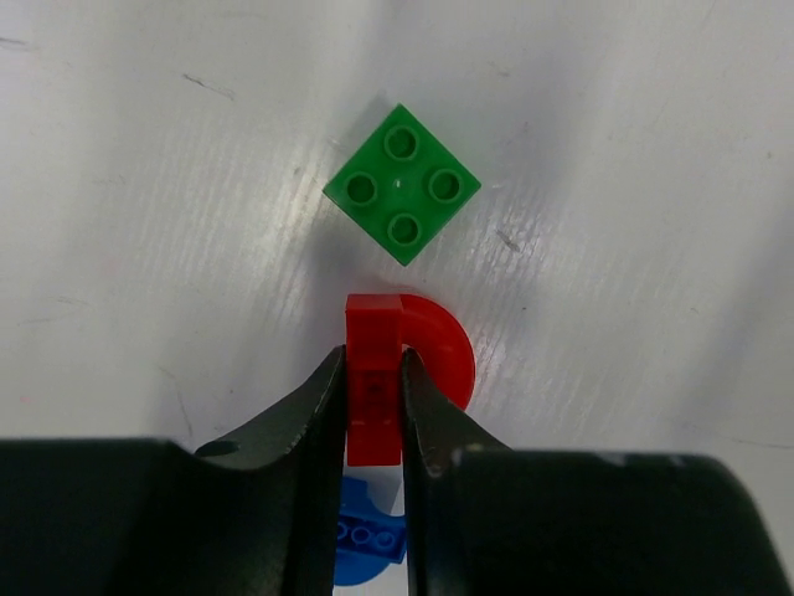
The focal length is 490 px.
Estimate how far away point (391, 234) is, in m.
0.132
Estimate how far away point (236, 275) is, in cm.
15.5
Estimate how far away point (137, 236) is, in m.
0.151
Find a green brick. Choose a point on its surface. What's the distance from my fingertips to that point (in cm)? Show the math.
Where the fingertips would meet: at (376, 358), depth ≈ 14.9 cm
Green brick: at (403, 185), depth ≈ 13.2 cm
Forward = object depth - fingertip depth = 13.2 - 14.9 = -1.7 cm
Right of the fingertips ≈ 0.8 cm
Down from the fingertips ≈ -4.9 cm
Straight-line distance = √(forward² + right² + down²) = √((-1.7)² + 0.8² + (-4.9)²) = 5.2 cm
